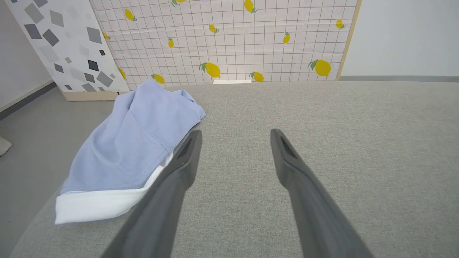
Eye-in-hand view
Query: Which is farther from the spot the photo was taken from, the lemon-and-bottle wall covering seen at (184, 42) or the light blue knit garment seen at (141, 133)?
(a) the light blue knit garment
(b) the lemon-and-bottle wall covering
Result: (b)
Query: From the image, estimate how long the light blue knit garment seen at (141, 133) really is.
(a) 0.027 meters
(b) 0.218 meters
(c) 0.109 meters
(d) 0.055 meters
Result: (b)
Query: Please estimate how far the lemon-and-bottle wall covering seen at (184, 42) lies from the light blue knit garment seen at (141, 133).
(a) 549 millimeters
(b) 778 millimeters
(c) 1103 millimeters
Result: (b)
